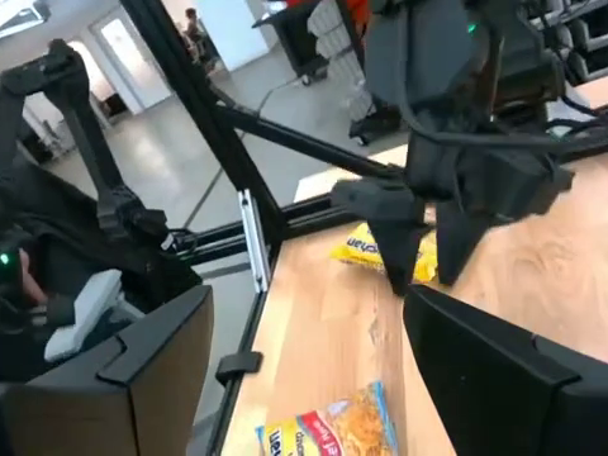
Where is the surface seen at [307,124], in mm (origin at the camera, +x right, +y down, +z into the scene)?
(17, -857, 3428)

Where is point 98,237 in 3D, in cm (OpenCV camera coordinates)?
(-51.9, 2.4, 98.6)

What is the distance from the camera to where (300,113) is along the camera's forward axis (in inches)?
146.48

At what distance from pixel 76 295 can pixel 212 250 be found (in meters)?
0.548

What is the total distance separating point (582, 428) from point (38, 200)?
3.809 feet

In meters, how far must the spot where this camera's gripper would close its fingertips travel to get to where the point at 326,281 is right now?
0.433

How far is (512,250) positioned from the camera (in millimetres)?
451

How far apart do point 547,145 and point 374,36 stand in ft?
0.414

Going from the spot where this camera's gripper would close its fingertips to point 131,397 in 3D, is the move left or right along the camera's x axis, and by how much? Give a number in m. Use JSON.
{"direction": "left", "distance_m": 0.026}

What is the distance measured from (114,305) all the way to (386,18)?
93.2 cm

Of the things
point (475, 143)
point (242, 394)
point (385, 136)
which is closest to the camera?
point (475, 143)

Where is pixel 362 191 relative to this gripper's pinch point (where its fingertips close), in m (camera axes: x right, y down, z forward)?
(0.039, -0.044, 0.176)

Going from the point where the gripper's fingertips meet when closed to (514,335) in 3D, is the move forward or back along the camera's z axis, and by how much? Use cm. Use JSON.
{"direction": "back", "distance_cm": 3.2}

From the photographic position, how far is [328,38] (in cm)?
252.2

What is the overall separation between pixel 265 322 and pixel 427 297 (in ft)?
1.462

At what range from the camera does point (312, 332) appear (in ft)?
1.565

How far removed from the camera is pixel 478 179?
0.294m

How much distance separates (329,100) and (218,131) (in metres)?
3.259

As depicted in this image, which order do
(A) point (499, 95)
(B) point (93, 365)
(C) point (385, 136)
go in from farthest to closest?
(C) point (385, 136) → (A) point (499, 95) → (B) point (93, 365)

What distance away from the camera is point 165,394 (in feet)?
0.229

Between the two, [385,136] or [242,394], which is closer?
[242,394]

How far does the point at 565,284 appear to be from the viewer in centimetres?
39.2

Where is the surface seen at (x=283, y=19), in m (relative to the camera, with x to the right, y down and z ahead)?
(-0.201, -1.923, 3.774)

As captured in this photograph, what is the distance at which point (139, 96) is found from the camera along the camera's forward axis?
192.84 inches

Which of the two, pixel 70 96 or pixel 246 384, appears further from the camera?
pixel 70 96

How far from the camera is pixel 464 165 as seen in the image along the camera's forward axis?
0.988ft

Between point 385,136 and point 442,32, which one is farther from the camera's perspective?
point 385,136
